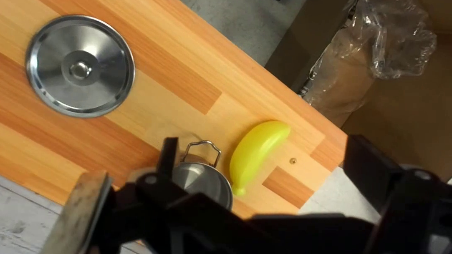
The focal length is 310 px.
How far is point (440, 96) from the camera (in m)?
0.789
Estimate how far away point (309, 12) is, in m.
0.839
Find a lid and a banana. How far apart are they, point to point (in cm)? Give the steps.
Lid: pixel (80, 68), depth ≈ 29.2 cm
Banana: pixel (268, 134), depth ≈ 32.7 cm
Offset in the image plane ≈ 19.6 cm
Depth offset = 32.7 - 29.2 = 3.5 cm
Total distance = sqrt(offset in the image plane^2 + depth offset^2) = sqrt(19.6^2 + 3.5^2) = 19.9 cm
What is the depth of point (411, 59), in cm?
87.4
